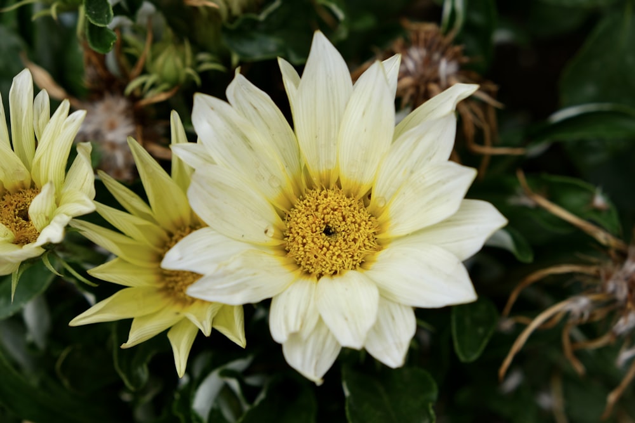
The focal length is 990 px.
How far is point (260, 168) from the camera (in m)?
0.220
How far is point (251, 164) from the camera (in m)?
0.218
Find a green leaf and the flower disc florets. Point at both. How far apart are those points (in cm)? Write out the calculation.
Green leaf: at (473, 328), depth ≈ 25.6 cm
Flower disc florets: at (330, 233), depth ≈ 22.9 cm
Offset across the image ≈ 4.5 cm
Depth offset = 25.6 - 22.9 = 2.7 cm
Total distance = √(offset across the image² + depth offset²) = √(4.5² + 2.7²) = 5.2 cm
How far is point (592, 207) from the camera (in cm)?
26.2
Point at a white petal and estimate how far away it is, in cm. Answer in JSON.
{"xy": [321, 108], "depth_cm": 22.1}
